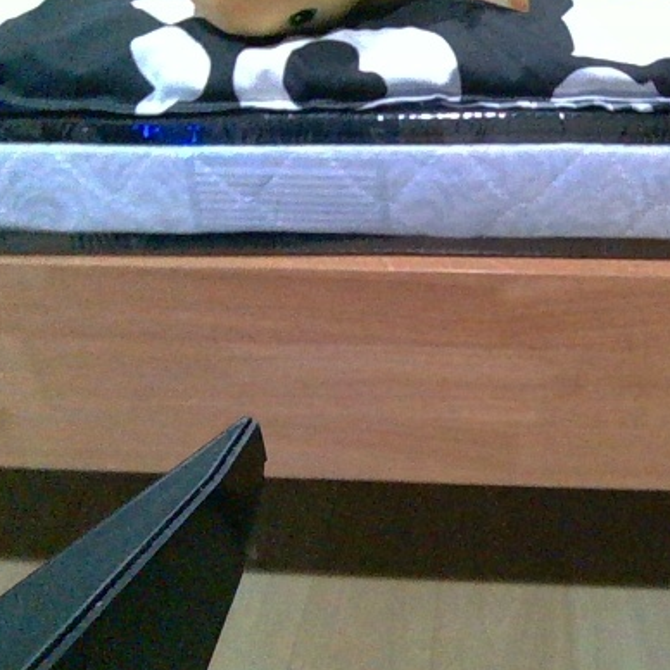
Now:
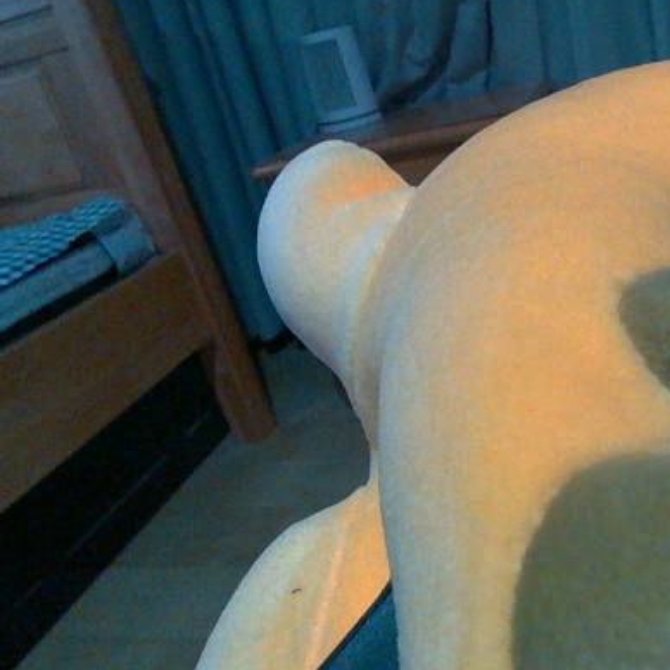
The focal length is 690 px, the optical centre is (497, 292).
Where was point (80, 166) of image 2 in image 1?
out of view
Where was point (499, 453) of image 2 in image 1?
moved
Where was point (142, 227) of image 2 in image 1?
out of view
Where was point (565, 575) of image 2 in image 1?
moved
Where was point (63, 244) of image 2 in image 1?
out of view
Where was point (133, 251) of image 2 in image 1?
out of view
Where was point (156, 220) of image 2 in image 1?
out of view
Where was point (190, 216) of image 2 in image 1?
out of view
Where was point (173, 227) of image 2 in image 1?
out of view
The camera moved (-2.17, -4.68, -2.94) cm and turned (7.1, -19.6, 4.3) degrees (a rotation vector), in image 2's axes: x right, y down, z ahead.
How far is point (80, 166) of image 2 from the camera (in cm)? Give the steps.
In image 1: out of view, so can't triangulate
Estimated depth ≈ 112.5 cm
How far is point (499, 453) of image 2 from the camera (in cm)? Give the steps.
In image 1: it moved, so can't triangulate
Estimated depth ≈ 6.0 cm
